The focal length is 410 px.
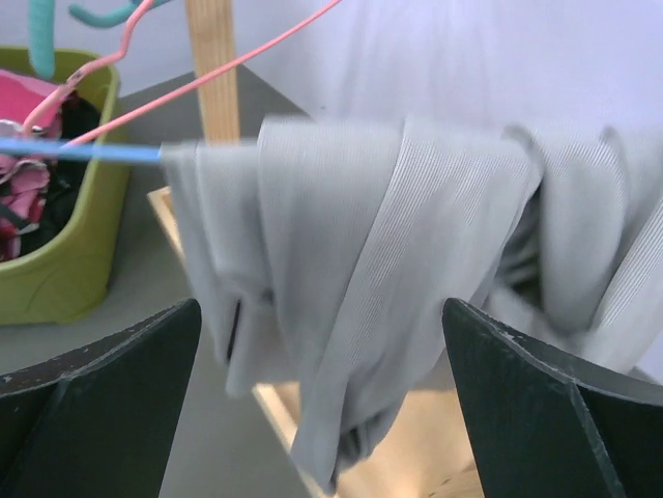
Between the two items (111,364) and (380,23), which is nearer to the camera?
(111,364)

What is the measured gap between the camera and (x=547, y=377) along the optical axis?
0.080 meters

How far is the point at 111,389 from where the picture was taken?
0.088 m

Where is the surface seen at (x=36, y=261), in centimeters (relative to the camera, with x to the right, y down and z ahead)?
(-29.0, 0.9, 39.4)

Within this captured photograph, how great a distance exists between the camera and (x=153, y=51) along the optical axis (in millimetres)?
851

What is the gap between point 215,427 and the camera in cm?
48.1

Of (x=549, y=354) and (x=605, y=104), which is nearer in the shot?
(x=549, y=354)

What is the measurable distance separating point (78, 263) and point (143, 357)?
16.91 inches

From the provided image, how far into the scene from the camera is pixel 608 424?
0.205 feet

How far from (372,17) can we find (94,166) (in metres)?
0.446

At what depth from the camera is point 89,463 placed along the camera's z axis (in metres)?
0.080

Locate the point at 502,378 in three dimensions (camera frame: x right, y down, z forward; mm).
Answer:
(42, 31, 99)

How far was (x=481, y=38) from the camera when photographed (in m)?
0.513

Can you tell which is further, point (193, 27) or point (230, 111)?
point (230, 111)

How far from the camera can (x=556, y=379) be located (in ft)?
0.255

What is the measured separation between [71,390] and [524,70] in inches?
22.33

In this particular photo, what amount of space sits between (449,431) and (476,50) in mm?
491
